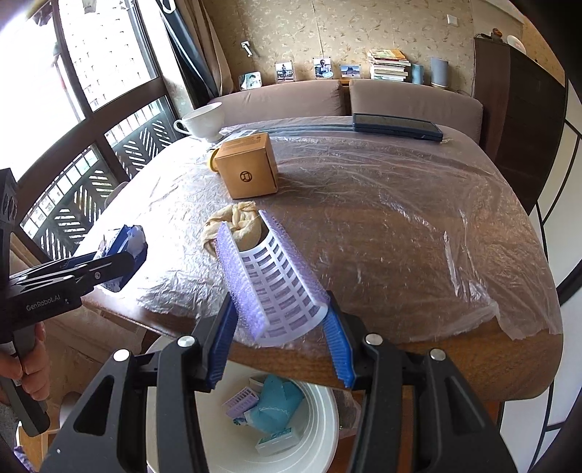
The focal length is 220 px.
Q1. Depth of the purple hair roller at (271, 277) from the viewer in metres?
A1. 0.120

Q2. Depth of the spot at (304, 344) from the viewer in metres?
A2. 0.139

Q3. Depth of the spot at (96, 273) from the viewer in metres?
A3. 0.117

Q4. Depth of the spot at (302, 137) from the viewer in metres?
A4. 0.330

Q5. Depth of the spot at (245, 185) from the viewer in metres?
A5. 0.239

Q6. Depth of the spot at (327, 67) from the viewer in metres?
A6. 1.144

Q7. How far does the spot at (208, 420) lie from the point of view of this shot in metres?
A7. 0.319

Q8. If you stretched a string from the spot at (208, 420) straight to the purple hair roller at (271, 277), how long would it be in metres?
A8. 0.397

